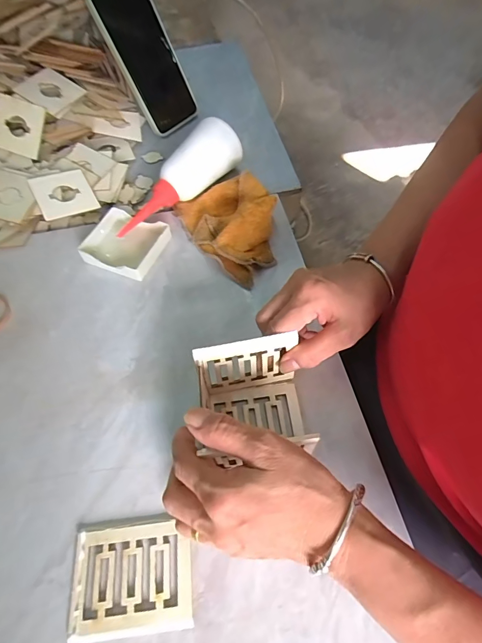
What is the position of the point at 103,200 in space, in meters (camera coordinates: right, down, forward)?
(-0.169, -0.149, 0.474)

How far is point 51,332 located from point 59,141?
0.968 feet

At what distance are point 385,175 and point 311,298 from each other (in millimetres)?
1437

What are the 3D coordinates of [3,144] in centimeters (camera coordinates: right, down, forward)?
(-30.1, -22.5, 49.3)

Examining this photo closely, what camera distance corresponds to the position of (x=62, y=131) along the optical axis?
51.4 centimetres

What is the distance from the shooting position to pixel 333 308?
281mm

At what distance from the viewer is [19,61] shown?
1.709 ft

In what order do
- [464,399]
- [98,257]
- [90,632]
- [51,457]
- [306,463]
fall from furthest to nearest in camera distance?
[98,257] → [51,457] → [90,632] → [306,463] → [464,399]

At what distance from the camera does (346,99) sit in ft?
5.697

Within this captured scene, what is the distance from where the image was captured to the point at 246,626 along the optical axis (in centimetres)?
26.0

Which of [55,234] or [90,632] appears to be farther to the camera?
[55,234]

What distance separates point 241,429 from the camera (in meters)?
0.241

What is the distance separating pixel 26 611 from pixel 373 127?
1.860 metres

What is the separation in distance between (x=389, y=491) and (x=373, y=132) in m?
1.694

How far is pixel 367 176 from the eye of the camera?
4.917 ft

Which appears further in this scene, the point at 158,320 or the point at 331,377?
the point at 158,320

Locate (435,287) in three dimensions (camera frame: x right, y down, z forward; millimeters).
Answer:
(117, -21, 227)

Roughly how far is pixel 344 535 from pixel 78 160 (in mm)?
501

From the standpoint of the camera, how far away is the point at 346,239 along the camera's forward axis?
1322 mm

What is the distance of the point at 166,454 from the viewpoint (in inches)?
12.49

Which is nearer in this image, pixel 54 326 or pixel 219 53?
pixel 54 326

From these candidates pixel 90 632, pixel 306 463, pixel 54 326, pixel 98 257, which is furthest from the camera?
pixel 98 257

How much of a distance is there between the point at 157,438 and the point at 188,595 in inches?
4.39
